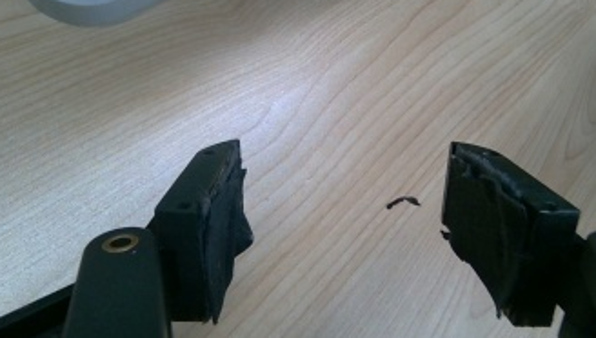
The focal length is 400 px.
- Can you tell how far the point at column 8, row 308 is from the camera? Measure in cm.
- 11.9 cm
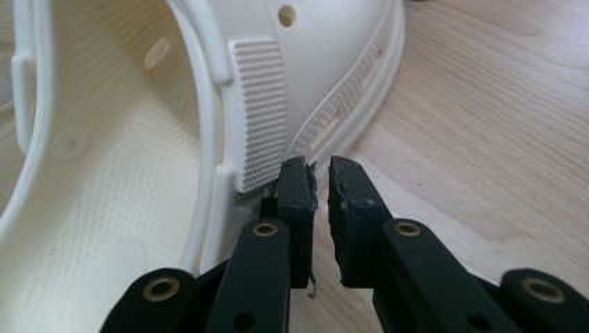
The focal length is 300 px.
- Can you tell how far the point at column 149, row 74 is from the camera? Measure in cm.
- 17.1 cm
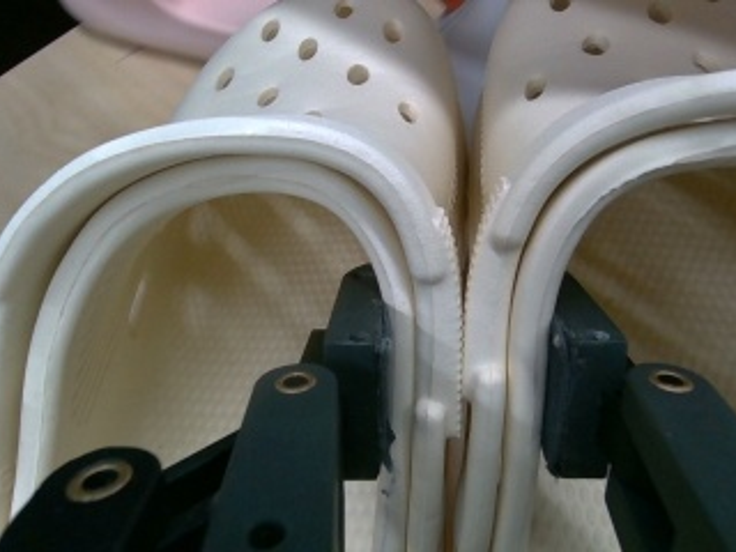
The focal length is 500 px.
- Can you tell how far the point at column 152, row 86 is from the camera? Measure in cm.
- 35.3 cm
